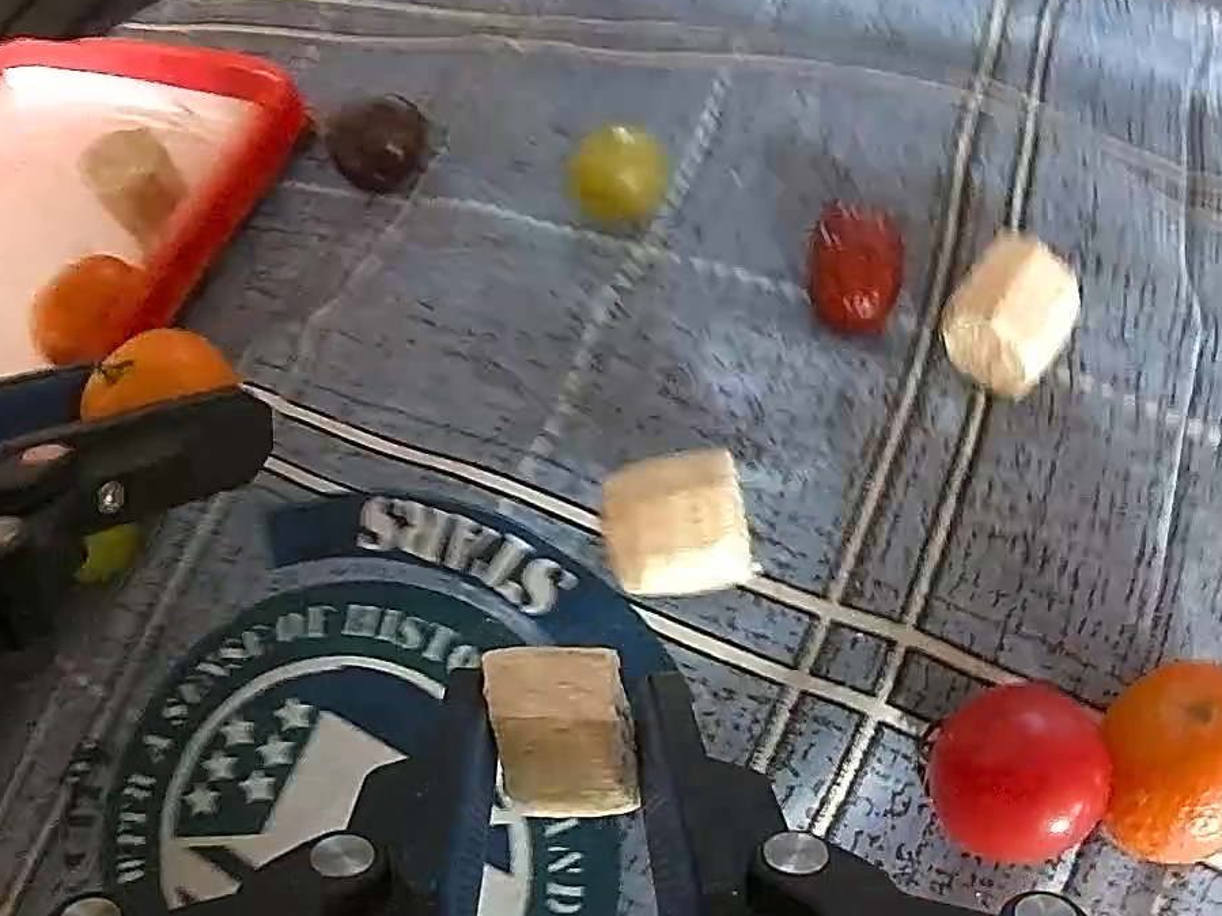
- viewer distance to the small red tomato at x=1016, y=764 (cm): 10.8
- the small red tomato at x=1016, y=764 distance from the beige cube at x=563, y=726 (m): 0.069
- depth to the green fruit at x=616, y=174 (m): 0.188
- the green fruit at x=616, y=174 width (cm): 2.4
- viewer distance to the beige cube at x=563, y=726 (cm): 10.9
